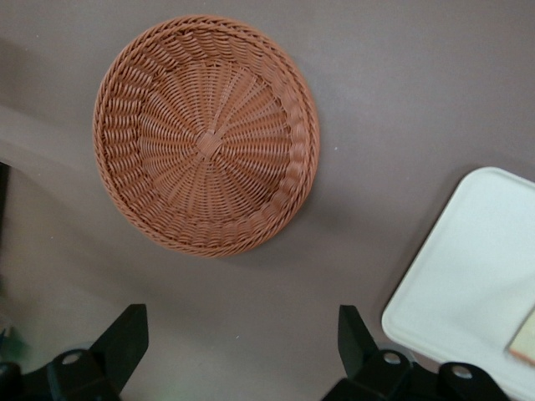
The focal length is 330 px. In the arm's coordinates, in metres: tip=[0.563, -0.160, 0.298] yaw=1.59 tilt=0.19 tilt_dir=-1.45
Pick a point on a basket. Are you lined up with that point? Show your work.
Basket: pixel (205, 134)
Spot straight below the gripper: (295, 211)
Gap right in the picture ≈ -0.128 m
Gap up in the picture ≈ 0.096 m
Picture right, in the arm's axes = (cos(yaw), sin(yaw)) = (cos(1.59), sin(1.59)) = (-0.019, 1.000)
Picture up, in the arm's axes = (-sin(yaw), cos(yaw)) = (-1.000, -0.019)
Move = gap right × picture right + gap up × picture up = -0.128 × (-0.019, 1.000) + 0.096 × (-1.000, -0.019) = (-0.094, -0.130) m
Goal = tip + move = (0.563, -0.160) + (-0.094, -0.130) = (0.469, -0.290) m
Distance to move = √((-0.094)² + (-0.130)²) = 0.160 m
Lined up (within 0.02 m)? 0.160 ≥ 0.02, so no
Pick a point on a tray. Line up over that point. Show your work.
Tray: pixel (476, 276)
Spot straight below the gripper: (295, 211)
Gap right in the picture ≈ 0.233 m
Gap up in the picture ≈ -0.093 m
Picture right, in the arm's axes = (cos(yaw), sin(yaw)) = (cos(1.59), sin(1.59)) = (-0.019, 1.000)
Picture up, in the arm's axes = (-sin(yaw), cos(yaw)) = (-1.000, -0.019)
Move = gap right × picture right + gap up × picture up = 0.233 × (-0.019, 1.000) + (-0.093) × (-1.000, -0.019) = (0.089, 0.235) m
Goal = tip + move = (0.563, -0.160) + (0.089, 0.235) = (0.652, 0.075) m
Distance to move = √(0.089² + 0.235²) = 0.251 m
Already lined up (within 0.02 m)? 0.251 ≥ 0.02, so no
